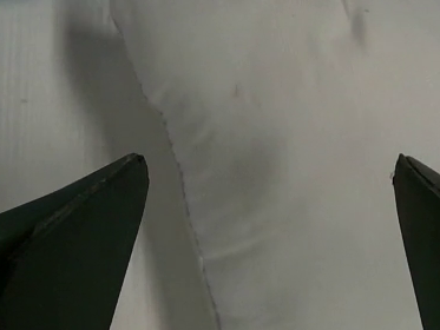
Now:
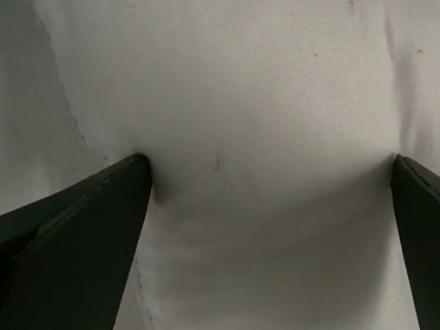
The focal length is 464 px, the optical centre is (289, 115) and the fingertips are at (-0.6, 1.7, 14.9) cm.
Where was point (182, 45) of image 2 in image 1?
[207, 22]
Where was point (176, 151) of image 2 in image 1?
[207, 88]
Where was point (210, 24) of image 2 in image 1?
[224, 7]
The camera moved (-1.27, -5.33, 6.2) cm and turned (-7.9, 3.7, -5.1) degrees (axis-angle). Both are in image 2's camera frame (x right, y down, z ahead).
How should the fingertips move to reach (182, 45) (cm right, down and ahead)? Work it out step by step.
Same point in image 1: (207, 22)
Lens distortion: small
Corrected for the turn = (207, 22) rotated by (7.9, -3.7, 5.1) degrees = (184, -57)
Disparity in y = -57 - 45 = -102 px
Pixels from centre = -57 - 115 = -172 px
Depth = (focal length * move down - pixels from centre * move ahead) / disparity = (464 * (-5.33) - (-172) * 6.2) / (-102) = (-2473.12 - (-1066.4)) / (-102) = -1406.72 / (-102) = 13.8 cm
Right of the camera = (x - centre x) * depth / focal length = (182 - 289) * 13.8 / 464 = -3.2 cm
Down from the camera = (y - centre y) * depth / focal length = (45 - 115) * 13.8 / 464 = -2.1 cm
From the fingertips = (right, down, depth) - fingertips = (-3.2, -2.1, 13.8) - (-0.6, 1.7, 14.9) = (-2.6, -3.8, -1.1) cm
Would closing now pinch that exact spot? no
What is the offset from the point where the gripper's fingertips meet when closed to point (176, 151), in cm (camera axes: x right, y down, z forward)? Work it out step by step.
Same point in image 1: (207, 88)
Lens distortion: small
Corrected for the turn = (207, 88) rotated by (7.9, -3.7, 5.1) degrees = (180, 13)
Disparity in y = 13 - 151 = -138 px
Pixels from centre = 13 - 115 = -102 px
Depth = (focal length * move down - pixels from centre * move ahead) / disparity = (464 * (-5.33) - (-102) * 6.2) / (-138) = (-2473.12 - (-632.4)) / (-138) = -1840.72 / (-138) = 13.3 cm
Right of the camera = (x - centre x) * depth / focal length = (176 - 289) * 13.3 / 464 = -3.2 cm
Down from the camera = (y - centre y) * depth / focal length = (151 - 115) * 13.3 / 464 = 1.0 cm
From the fingertips = (right, down, depth) - fingertips = (-3.2, 1.0, 13.3) - (-0.6, 1.7, 14.9) = (-2.6, -0.7, -1.6) cm
Would closing now pinch that exact spot? maybe
